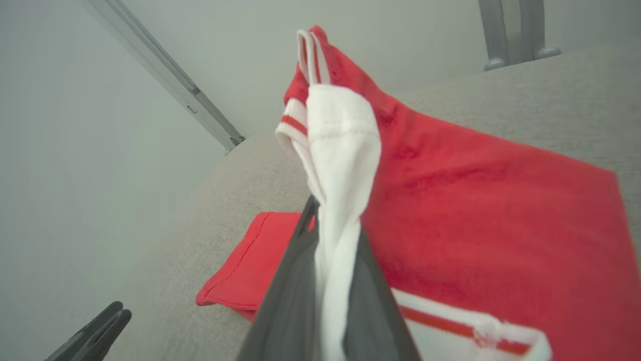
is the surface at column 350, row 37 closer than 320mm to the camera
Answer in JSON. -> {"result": false}
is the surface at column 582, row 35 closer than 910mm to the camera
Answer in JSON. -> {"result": true}
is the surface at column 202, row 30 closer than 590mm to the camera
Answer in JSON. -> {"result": false}
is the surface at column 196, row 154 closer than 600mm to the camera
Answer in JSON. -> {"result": false}
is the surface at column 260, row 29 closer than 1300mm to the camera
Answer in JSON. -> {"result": true}
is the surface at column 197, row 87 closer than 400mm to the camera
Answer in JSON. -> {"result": false}
